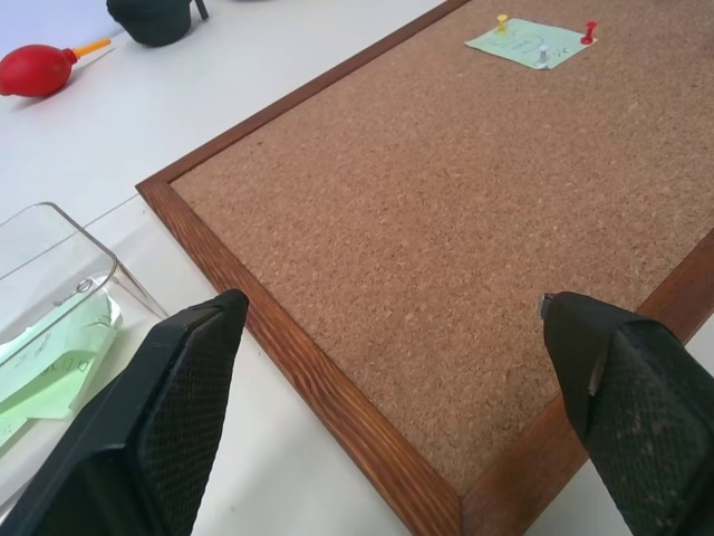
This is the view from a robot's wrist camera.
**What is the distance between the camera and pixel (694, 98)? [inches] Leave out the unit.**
9.0

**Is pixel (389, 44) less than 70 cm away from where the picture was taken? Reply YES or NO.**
YES

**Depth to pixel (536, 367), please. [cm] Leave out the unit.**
15.5

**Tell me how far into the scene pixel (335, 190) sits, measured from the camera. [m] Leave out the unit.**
0.246

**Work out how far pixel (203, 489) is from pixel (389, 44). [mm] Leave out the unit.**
359

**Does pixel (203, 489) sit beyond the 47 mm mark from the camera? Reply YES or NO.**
YES

